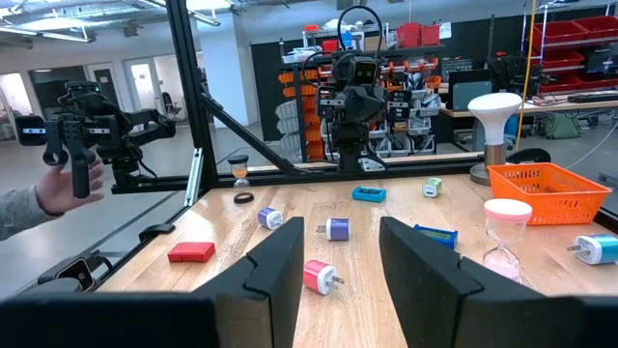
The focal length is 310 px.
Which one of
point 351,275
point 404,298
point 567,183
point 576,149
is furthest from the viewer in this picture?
point 576,149

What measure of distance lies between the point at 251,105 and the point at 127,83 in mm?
1758

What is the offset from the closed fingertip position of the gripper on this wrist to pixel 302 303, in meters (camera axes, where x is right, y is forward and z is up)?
(-0.019, 0.251, -0.130)

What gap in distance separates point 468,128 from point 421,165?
313.1cm

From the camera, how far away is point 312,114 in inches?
106.57

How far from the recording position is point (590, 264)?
0.376m

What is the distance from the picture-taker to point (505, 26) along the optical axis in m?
3.762

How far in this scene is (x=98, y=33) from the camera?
4.224 meters

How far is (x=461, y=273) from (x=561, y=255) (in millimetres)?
452

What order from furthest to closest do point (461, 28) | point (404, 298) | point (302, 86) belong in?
point (461, 28) → point (302, 86) → point (404, 298)

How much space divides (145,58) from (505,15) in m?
4.770

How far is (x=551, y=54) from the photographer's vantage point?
11.731 ft

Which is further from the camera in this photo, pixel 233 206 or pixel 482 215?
pixel 233 206

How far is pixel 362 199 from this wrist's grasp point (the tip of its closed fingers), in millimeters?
536

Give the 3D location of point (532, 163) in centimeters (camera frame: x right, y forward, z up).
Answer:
(41.1, 57.0, 2.0)

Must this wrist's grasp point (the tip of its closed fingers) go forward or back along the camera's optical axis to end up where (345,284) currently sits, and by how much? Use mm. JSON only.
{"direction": "forward", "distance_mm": 277}

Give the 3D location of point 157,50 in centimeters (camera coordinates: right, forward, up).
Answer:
(-213.4, 433.0, 173.4)

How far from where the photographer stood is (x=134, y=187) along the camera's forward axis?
2.699 ft

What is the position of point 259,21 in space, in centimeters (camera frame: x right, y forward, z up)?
(-74.7, 454.6, 224.1)

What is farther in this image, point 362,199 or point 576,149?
point 576,149

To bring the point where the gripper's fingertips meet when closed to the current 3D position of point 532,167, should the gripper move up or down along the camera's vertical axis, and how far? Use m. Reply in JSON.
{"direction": "up", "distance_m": 0.031}

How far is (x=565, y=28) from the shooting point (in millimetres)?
3511

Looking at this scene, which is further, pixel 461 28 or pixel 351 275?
pixel 461 28

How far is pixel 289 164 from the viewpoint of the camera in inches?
30.66

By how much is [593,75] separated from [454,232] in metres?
4.472

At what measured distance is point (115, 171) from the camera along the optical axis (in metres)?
0.794

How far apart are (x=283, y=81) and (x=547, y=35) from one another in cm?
320.9
